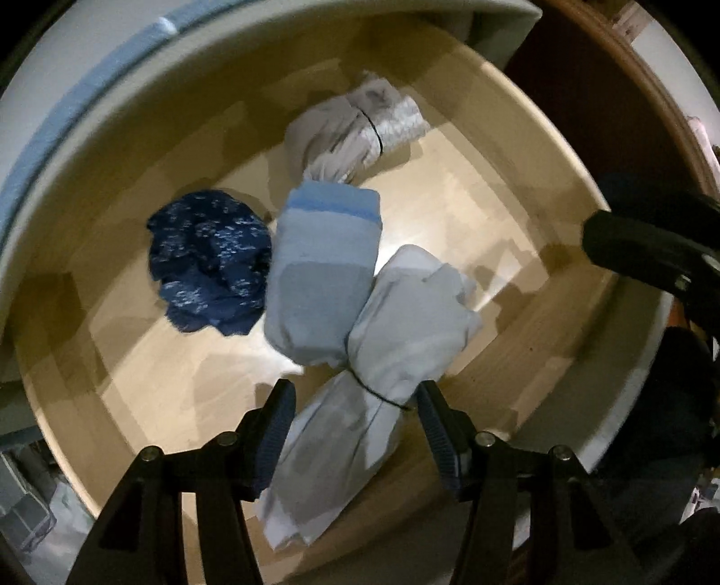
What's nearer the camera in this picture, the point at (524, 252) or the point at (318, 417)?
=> The point at (318, 417) is nearer the lens.
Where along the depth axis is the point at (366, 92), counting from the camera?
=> The depth is 14.6 centimetres.
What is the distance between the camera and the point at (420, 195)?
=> Roughly 18.1 centimetres from the viewpoint.
